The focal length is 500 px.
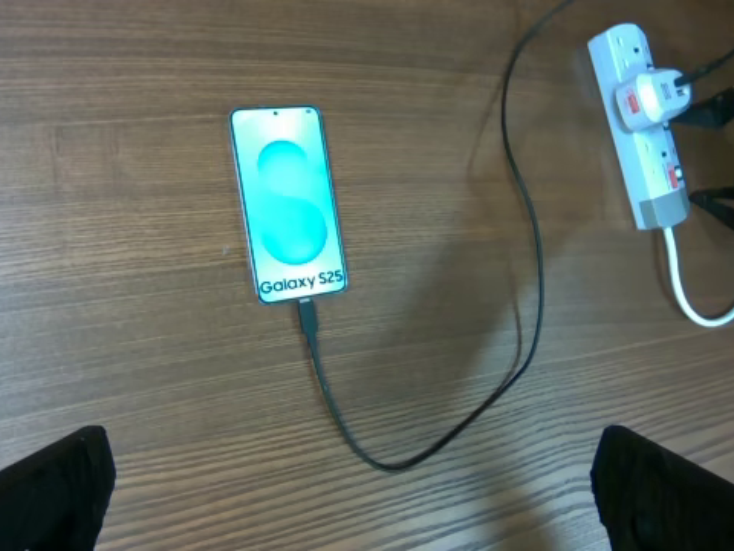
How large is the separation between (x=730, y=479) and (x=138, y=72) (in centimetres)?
70.9

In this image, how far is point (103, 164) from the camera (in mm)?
334

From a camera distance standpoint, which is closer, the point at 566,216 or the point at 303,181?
the point at 303,181

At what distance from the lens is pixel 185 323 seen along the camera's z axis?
347 millimetres

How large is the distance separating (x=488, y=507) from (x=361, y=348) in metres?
0.19

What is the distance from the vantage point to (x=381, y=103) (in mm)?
417

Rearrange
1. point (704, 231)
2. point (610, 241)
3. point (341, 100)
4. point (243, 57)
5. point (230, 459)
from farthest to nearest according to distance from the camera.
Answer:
point (704, 231) > point (610, 241) > point (341, 100) > point (243, 57) > point (230, 459)

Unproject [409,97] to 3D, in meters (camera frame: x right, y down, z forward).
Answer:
(0.036, -0.153, 0.428)

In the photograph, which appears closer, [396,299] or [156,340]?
[156,340]

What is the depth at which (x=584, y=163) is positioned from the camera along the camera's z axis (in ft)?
1.64

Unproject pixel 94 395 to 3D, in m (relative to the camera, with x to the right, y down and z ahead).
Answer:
(-0.181, 0.080, 0.323)

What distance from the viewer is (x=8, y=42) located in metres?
0.32

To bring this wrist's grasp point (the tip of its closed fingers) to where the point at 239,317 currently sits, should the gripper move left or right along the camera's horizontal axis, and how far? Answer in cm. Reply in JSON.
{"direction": "left", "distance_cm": 9.1}

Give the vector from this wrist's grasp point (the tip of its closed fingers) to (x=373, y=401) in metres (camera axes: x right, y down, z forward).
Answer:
(0.008, 0.067, 0.302)

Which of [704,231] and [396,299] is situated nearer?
[396,299]

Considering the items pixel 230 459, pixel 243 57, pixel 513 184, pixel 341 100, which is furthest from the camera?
pixel 513 184

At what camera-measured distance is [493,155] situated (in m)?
0.46

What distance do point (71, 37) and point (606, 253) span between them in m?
0.49

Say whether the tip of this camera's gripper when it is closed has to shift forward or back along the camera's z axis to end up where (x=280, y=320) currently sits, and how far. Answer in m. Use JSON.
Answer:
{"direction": "forward", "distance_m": 0.278}

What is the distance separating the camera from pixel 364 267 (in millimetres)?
402

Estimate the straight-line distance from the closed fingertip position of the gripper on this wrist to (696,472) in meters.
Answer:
0.06

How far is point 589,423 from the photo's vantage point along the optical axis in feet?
1.58

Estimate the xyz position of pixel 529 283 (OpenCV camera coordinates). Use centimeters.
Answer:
(15.1, 0.8, 46.4)

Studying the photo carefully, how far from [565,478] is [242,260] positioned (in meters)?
0.36

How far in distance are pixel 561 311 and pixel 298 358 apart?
0.26m

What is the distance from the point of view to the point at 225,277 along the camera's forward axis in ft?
1.18

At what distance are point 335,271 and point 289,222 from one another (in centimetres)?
5.1
